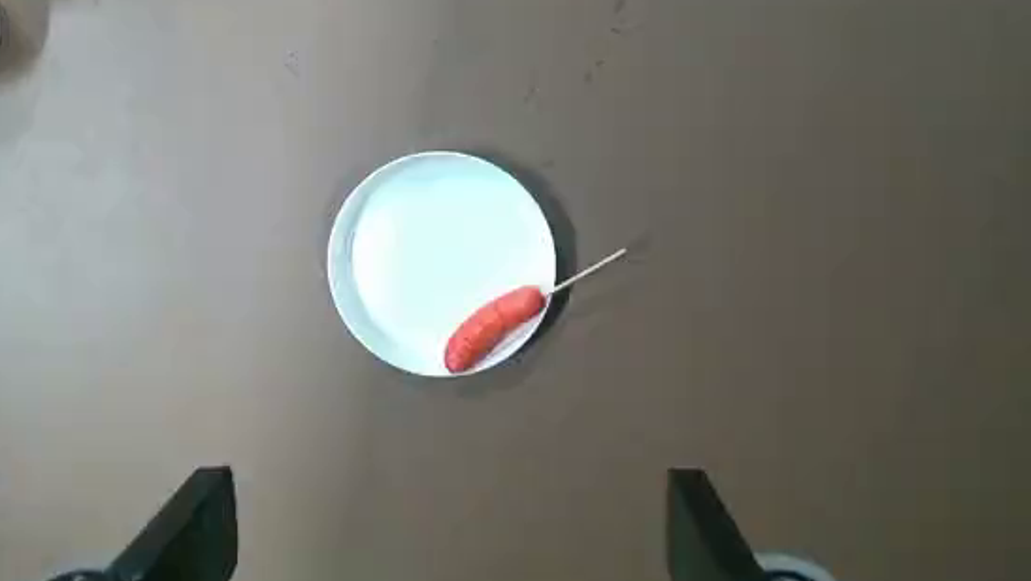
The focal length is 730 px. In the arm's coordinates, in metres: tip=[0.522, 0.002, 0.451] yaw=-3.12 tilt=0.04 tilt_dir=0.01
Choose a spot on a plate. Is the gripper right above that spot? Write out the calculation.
Plate: pixel (426, 244)
Going straight down, the gripper lands at: (508, 225)
Offset right in the picture: about -0.066 m
Offset up in the picture: about -0.015 m
Picture right, in the arm's axes = (cos(yaw), sin(yaw)) = (cos(-3.12), sin(-3.12)) = (-1.000, -0.022)
Picture up, in the arm's axes = (-sin(yaw), cos(yaw)) = (0.022, -1.000)
Move = offset right * picture right + offset up * picture up = -0.066 * (-1.000, -0.022) + (-0.015) * (0.022, -1.000) = (0.066, 0.016) m
New position = tip + move = (0.522, 0.002) + (0.066, 0.016) = (0.588, 0.018) m
Distance to move = sqrt(0.066^2 + 0.016^2) = 0.068 m
Lined up (within 0.02 m)? 0.068 >= 0.02, so no
